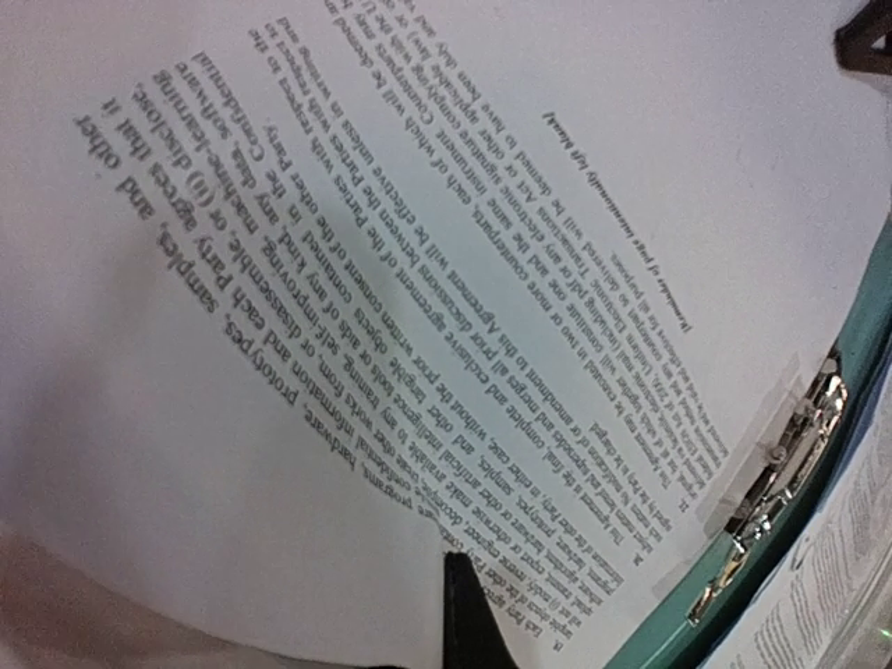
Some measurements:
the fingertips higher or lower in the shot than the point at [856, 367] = Lower.
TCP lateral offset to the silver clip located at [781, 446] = 11.7 centimetres to the right.
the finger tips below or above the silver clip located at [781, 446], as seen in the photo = Below.
